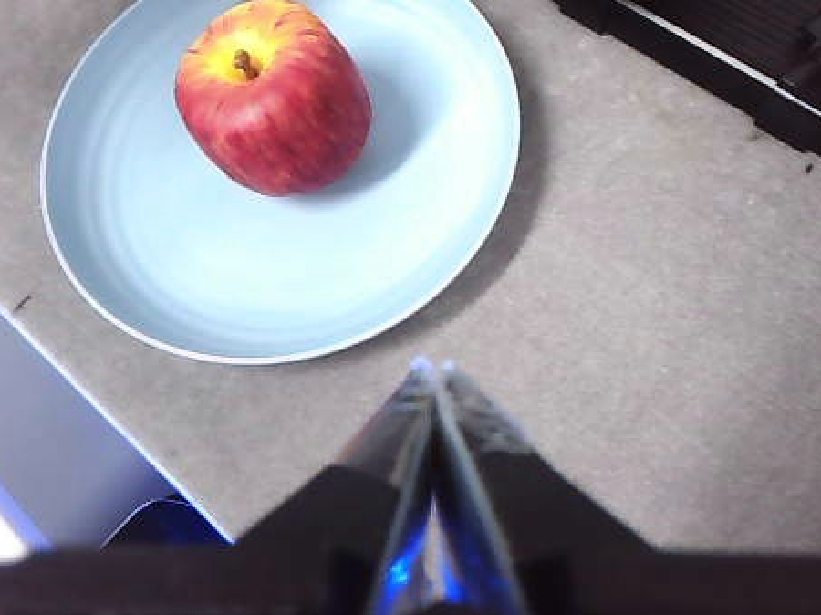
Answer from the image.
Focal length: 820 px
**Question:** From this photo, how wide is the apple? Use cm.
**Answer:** 6.4 cm

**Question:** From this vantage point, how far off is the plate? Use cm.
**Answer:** 33.6 cm

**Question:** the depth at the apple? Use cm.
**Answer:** 29.4 cm

